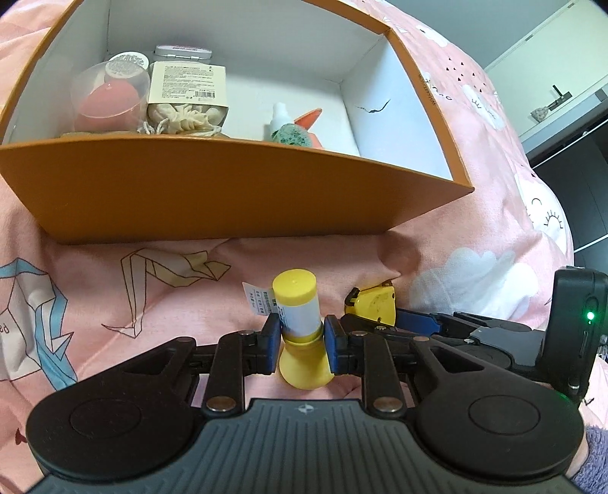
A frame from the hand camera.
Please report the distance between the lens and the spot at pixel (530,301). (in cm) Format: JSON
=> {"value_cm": 23}
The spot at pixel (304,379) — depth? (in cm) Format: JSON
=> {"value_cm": 15}
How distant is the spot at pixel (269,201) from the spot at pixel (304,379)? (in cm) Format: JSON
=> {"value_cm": 10}
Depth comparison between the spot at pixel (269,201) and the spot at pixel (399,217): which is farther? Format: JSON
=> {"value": "spot at pixel (399,217)"}
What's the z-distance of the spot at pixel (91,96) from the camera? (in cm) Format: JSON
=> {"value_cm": 13}
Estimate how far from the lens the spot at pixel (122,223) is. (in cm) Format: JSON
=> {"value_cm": 14}
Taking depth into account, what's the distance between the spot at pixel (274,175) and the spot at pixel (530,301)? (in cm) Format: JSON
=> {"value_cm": 29}
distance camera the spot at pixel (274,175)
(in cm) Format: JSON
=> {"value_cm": 13}
